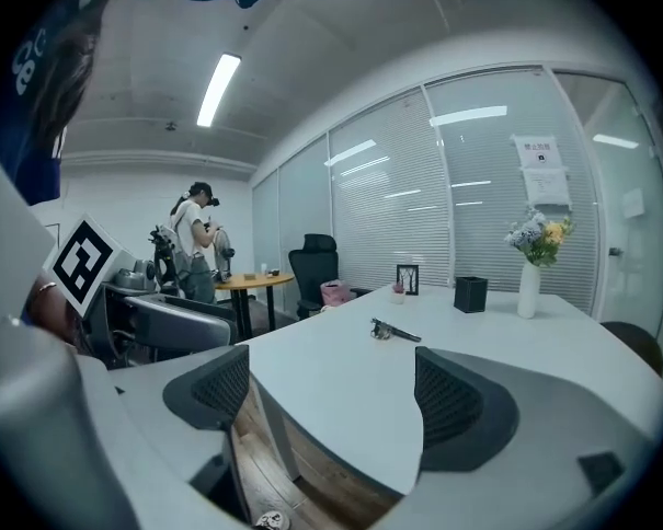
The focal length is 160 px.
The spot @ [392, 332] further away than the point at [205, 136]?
no
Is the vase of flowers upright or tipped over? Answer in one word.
Upright
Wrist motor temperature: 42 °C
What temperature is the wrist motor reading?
42 °C
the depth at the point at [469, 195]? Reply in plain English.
The distance between the lens and the point at [469, 195] is 0.88 metres.
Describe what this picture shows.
A wide-angle view from a gripper shows an office with a white table holding a few small items and a vase of flowers, with a person in a white top standing by a wooden table in the background.
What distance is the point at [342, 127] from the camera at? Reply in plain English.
The photo places the point at [342, 127] at a depth of 1.49 metres.
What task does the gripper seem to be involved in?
handling items on a table
